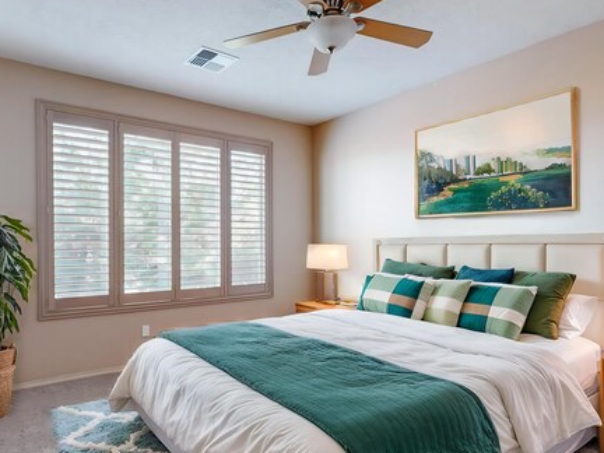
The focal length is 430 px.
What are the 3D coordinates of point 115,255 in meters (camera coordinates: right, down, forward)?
(-1.77, 0.27, 3.84)

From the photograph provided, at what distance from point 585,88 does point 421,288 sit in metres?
1.78

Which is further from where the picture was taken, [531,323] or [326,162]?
[326,162]

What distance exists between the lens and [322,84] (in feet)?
13.6

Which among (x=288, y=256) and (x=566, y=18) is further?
(x=288, y=256)

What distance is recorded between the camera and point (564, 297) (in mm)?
2987

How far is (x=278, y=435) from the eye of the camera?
5.01 feet

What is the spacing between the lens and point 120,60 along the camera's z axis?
3.43 meters

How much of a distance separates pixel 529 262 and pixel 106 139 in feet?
12.1

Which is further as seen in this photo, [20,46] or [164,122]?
[164,122]

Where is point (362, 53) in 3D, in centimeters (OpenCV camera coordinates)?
(46, -136, 349)

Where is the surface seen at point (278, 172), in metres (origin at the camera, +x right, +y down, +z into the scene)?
(-0.30, -0.65, 5.23)

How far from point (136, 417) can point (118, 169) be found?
2.23 meters

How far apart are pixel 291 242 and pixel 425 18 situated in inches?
117

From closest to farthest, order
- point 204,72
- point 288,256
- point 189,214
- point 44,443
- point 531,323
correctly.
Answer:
1. point 44,443
2. point 531,323
3. point 204,72
4. point 189,214
5. point 288,256

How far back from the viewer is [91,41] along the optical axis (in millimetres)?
3082

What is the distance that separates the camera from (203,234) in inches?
178

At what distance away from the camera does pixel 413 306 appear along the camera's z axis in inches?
132

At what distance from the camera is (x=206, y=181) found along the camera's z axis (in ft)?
14.9

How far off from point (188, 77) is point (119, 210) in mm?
1381

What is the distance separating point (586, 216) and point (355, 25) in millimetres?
2177

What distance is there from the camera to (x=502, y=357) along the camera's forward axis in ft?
7.75

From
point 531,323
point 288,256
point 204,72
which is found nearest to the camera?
point 531,323
